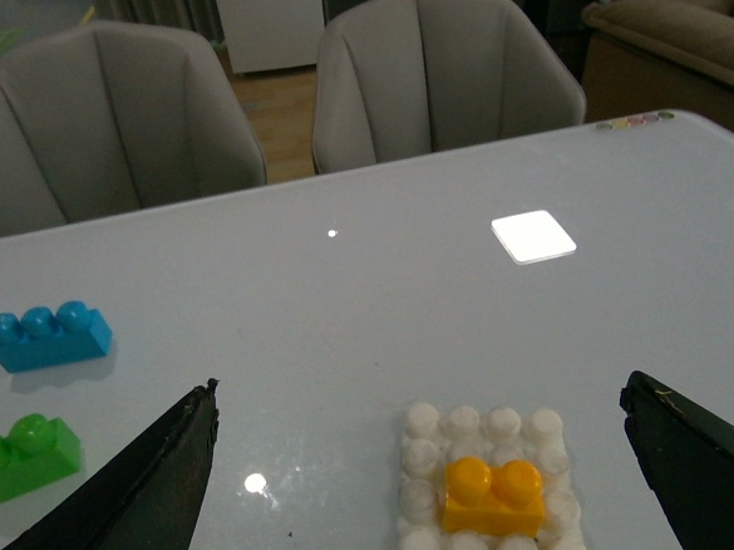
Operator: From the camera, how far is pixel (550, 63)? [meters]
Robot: 0.904 m
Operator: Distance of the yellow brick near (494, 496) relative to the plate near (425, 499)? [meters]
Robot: 0.051 m
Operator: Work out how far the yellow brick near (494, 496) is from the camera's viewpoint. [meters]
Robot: 0.319 m
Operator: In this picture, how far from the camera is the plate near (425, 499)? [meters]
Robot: 0.347 m
